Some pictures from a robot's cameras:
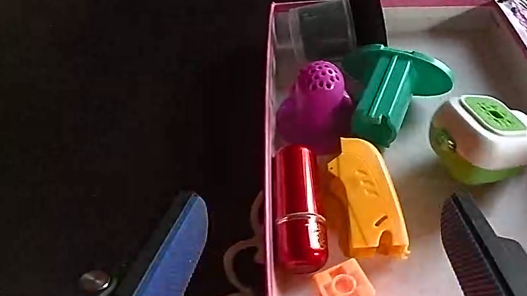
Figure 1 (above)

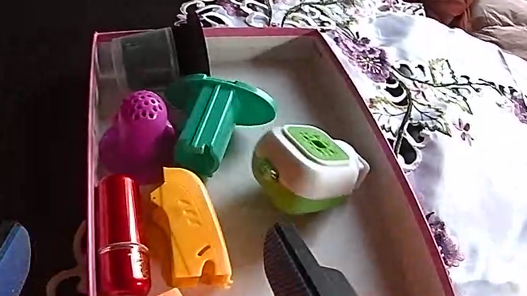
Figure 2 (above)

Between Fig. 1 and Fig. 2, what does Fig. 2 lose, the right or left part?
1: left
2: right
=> 1
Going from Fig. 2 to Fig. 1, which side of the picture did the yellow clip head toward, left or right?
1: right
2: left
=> 1
